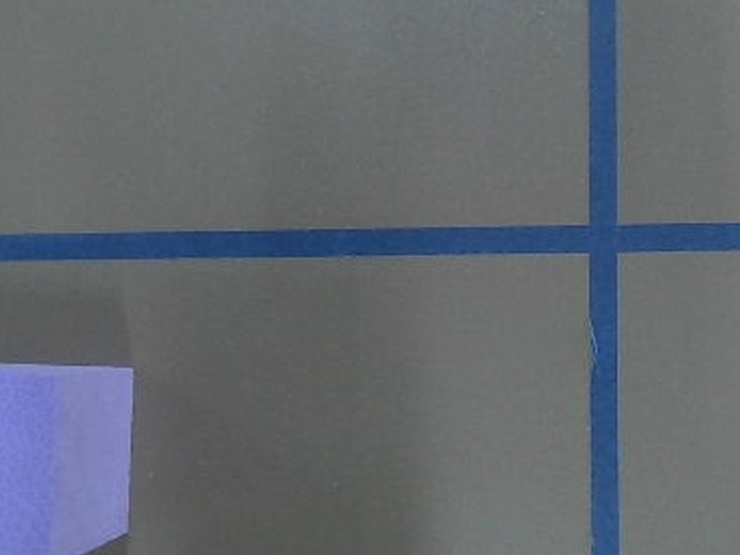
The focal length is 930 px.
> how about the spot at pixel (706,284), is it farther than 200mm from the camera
yep
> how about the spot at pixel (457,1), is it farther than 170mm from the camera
yep
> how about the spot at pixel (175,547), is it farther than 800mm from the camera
nope
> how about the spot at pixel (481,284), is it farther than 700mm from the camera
nope
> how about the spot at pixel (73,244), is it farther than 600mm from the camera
nope
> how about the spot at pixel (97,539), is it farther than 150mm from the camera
yep
